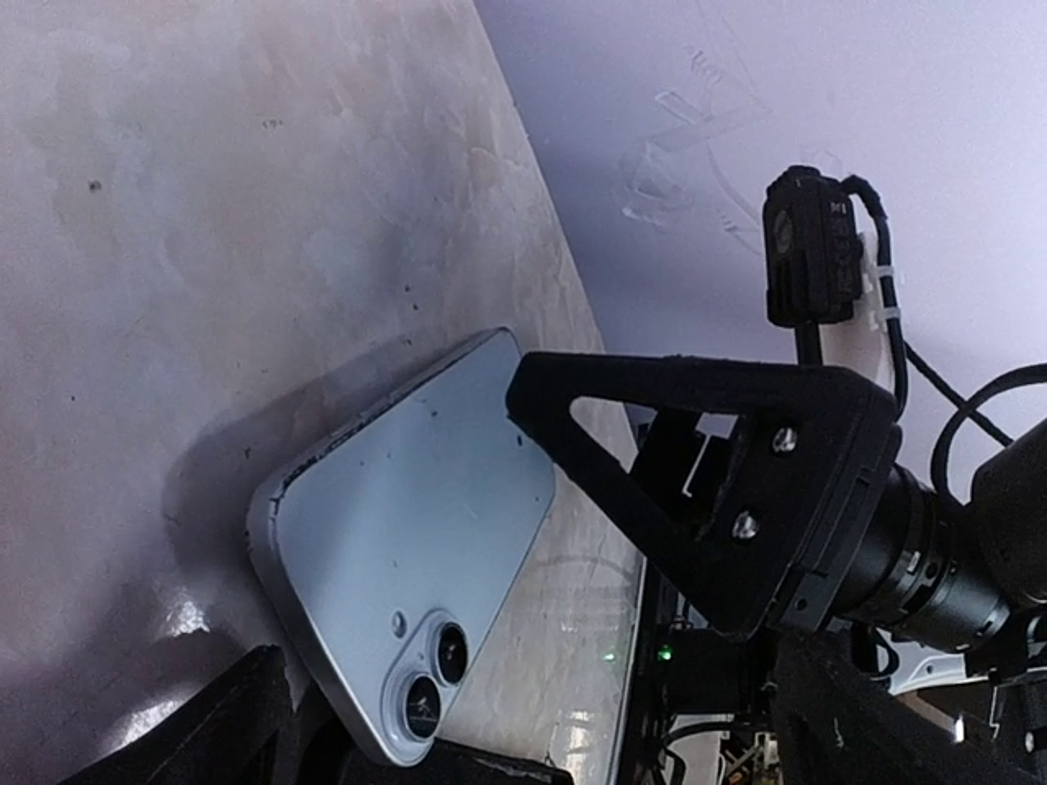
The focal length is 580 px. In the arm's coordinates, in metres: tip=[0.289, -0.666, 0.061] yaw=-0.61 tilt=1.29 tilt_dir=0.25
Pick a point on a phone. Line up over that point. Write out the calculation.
Phone: pixel (390, 538)
Spot straight below the gripper: (391, 669)
Gap right in the picture ≈ 0.001 m
Gap up in the picture ≈ 0.028 m
Picture right, in the arm's axes = (cos(yaw), sin(yaw)) = (cos(-0.61), sin(-0.61)) = (0.820, -0.573)
Picture up, in the arm's axes = (-sin(yaw), cos(yaw)) = (0.573, 0.820)
Move = gap right × picture right + gap up × picture up = 0.001 × (0.820, -0.573) + 0.028 × (0.573, 0.820) = (0.017, 0.022) m
Target = tip + move = (0.289, -0.666) + (0.017, 0.022) = (0.306, -0.644) m
Length of the move = √(0.017² + 0.022²) = 0.028 m
Already lined up (within 0.02 m)? 0.028 ≥ 0.02, so no
